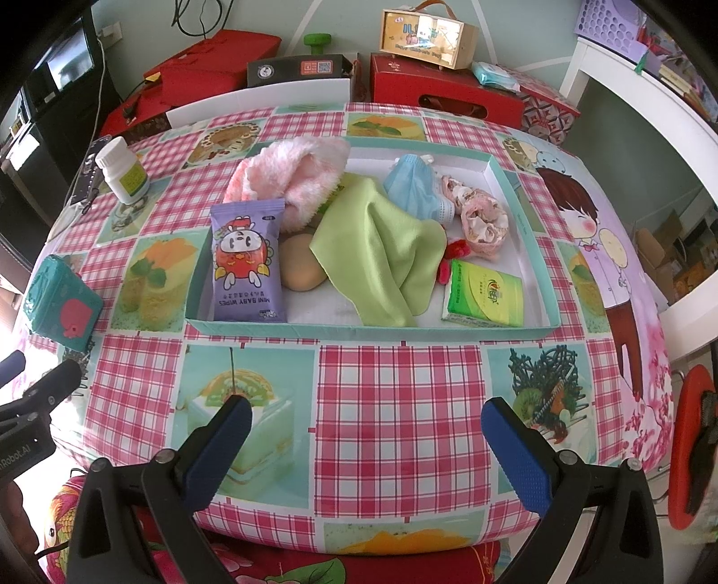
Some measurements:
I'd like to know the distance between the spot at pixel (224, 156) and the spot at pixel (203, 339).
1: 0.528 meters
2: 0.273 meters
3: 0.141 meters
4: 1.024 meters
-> 2: 0.273 meters
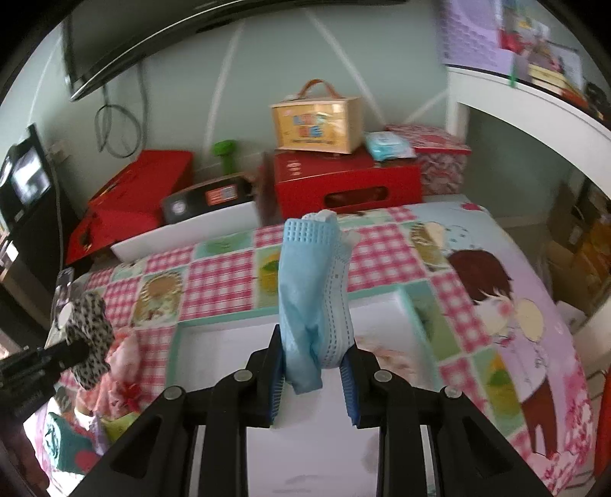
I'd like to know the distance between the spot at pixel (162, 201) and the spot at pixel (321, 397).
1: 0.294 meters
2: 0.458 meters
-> 2: 0.458 meters
